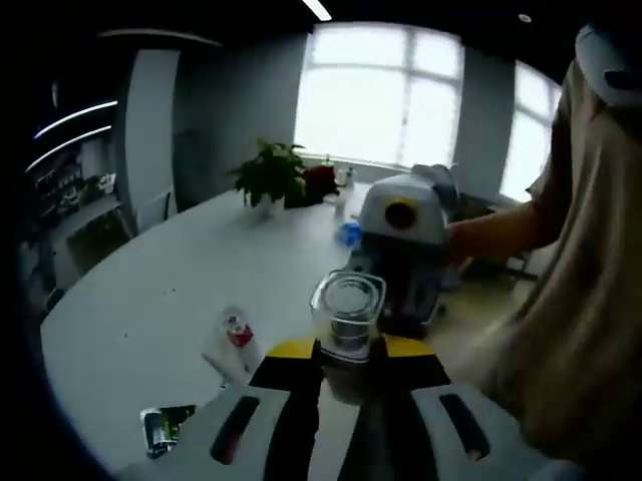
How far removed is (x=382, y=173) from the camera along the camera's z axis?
2.099 metres

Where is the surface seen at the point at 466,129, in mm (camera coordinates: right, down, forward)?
(1257, -1185, 1638)

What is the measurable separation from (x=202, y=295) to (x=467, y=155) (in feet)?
7.763

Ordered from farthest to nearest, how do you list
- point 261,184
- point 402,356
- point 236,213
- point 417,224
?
point 236,213 → point 261,184 → point 417,224 → point 402,356

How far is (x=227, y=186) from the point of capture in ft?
8.298

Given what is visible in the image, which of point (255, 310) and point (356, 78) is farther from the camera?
point (356, 78)

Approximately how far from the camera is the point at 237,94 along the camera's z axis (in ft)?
6.302

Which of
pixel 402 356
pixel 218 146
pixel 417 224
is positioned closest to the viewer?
pixel 402 356

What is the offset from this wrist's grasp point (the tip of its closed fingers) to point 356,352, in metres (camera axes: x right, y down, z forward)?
(0.010, 0.007, -0.018)

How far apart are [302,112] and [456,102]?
1.662 m

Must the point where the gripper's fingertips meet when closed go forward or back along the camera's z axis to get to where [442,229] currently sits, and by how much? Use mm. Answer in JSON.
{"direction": "forward", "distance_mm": 36}

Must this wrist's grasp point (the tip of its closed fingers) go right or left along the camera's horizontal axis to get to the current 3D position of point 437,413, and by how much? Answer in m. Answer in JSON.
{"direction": "right", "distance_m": 0.031}

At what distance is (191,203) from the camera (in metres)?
2.759

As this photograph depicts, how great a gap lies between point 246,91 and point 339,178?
1838 mm

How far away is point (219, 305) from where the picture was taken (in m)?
0.477

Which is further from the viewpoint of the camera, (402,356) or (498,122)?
(498,122)

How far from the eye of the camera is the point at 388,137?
1957mm

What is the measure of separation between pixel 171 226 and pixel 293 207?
688 mm

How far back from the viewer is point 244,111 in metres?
2.027

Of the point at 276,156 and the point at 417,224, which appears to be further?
the point at 276,156

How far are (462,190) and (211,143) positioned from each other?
10.535 feet

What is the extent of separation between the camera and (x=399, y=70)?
156.7cm

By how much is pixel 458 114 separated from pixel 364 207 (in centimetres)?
222.9

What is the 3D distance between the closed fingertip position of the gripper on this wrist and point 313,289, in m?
0.474

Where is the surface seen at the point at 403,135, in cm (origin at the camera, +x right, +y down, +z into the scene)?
(62.7, -113.9, 190.3)

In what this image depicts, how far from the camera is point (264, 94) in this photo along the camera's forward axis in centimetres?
190.9

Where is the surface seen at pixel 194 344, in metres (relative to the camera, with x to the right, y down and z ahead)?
(-0.337, 0.221, 0.358)
